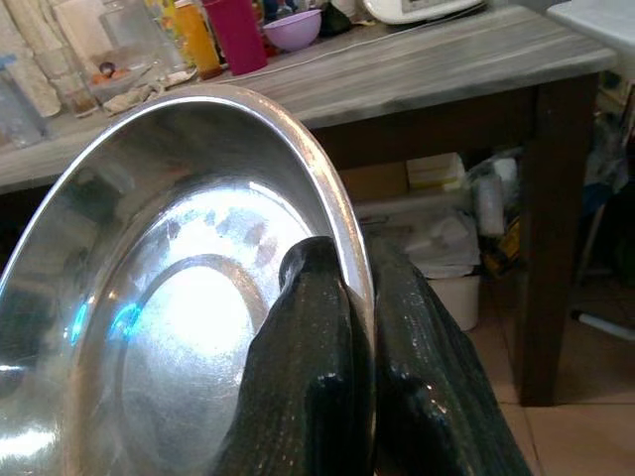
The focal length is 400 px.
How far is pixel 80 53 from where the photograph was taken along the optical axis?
1.136 metres

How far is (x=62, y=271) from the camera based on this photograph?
166 mm

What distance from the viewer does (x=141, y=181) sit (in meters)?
0.161

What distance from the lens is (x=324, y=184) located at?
0.087 metres

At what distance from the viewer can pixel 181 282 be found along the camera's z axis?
15.8 centimetres

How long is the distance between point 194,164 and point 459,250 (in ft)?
2.685

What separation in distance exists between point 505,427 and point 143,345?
141 mm

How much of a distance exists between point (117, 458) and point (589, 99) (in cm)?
51.4

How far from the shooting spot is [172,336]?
0.151 meters

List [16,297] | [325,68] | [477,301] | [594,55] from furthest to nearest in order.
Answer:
1. [477,301]
2. [325,68]
3. [594,55]
4. [16,297]

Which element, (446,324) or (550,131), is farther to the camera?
(550,131)

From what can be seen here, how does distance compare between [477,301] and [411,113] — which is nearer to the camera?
[411,113]

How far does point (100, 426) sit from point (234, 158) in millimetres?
115

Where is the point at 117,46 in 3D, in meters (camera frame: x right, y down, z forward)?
(-0.552, -0.513, 1.108)

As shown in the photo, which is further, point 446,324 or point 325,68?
point 325,68

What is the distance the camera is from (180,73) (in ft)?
3.257

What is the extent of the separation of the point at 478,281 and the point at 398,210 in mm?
262

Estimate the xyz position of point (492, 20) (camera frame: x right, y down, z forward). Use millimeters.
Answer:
(278, -336, 637)

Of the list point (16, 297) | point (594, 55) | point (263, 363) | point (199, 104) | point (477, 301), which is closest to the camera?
point (263, 363)

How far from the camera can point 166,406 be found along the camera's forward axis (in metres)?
0.141

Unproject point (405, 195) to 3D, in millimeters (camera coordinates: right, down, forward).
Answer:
(229, -94, 1052)

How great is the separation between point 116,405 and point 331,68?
2.010 feet

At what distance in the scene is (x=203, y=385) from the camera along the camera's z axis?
0.134 meters
